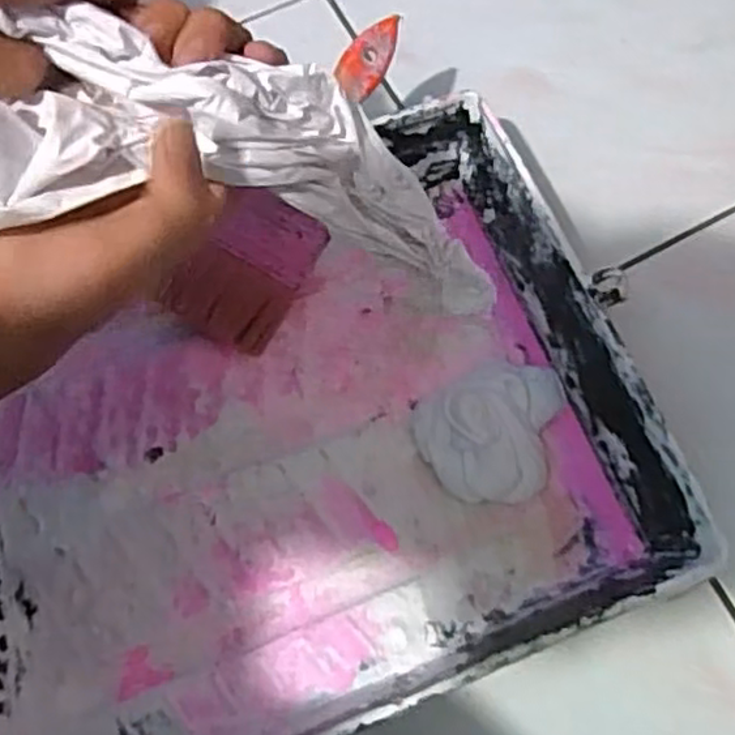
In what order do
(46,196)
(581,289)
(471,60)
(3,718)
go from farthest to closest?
1. (471,60)
2. (581,289)
3. (3,718)
4. (46,196)

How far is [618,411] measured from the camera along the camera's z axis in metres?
0.45

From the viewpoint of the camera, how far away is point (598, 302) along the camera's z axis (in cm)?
44.7

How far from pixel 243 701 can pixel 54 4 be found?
0.32m

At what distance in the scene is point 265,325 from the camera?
0.49 metres

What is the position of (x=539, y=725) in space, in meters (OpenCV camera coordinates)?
(0.086, 0.176, 0.447)

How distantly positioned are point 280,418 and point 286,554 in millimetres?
72

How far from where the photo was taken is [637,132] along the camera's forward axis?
555mm

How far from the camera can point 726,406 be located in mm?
496

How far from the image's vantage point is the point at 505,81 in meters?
0.58

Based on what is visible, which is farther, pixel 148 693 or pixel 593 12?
pixel 593 12

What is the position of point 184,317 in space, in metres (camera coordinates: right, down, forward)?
(-0.105, -0.030, 0.491)

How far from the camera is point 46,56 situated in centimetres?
28.1

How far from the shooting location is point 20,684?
0.43 meters

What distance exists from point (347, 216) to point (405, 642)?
0.22 meters

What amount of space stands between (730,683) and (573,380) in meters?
0.17

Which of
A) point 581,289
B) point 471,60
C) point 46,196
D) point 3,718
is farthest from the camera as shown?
point 471,60

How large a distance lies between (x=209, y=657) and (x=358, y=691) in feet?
0.25

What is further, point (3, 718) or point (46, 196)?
point (3, 718)

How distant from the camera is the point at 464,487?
1.554 feet

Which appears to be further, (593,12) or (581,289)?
(593,12)

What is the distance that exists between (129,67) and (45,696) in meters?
0.30

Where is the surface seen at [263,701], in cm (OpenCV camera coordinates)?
(-4.9, 15.7, 43.0)
